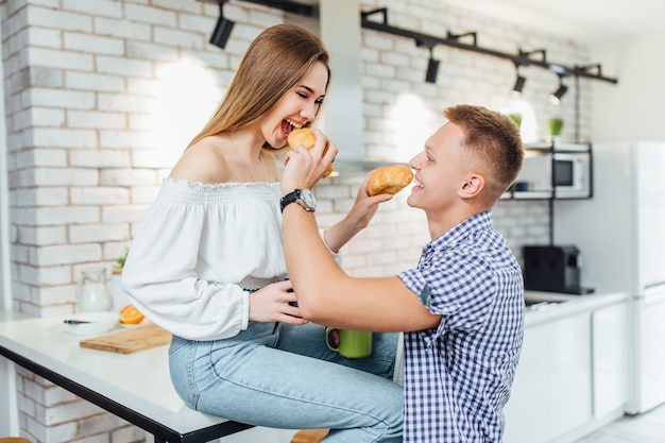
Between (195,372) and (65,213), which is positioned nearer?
(195,372)

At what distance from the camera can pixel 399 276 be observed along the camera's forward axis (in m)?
1.38

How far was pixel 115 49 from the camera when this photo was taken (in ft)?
9.28

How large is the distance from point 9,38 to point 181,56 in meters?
0.71

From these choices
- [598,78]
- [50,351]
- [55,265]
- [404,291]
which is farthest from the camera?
[598,78]

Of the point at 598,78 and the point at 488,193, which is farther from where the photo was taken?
the point at 598,78

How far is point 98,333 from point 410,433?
1463mm

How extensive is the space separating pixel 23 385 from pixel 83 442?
372mm

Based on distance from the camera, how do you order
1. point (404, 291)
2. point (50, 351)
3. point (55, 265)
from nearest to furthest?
point (404, 291)
point (50, 351)
point (55, 265)

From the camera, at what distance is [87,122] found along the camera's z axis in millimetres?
2760

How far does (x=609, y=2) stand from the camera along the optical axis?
4.35 m

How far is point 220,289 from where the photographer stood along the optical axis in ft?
4.82

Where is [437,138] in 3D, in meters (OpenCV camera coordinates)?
(0.24, -0.19, 1.55)

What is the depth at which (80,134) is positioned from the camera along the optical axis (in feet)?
9.00

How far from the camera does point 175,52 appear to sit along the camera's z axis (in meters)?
3.02

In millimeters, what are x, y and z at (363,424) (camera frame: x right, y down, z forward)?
(68, 442, 1452)

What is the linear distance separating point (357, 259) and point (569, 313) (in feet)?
4.24

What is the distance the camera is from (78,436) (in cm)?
268

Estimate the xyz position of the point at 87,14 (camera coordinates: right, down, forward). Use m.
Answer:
(-1.01, -0.85, 2.75)

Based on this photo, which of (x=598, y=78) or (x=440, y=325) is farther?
(x=598, y=78)

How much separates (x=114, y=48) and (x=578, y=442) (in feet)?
10.8

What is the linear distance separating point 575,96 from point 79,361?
459 cm

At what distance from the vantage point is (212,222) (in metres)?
1.51
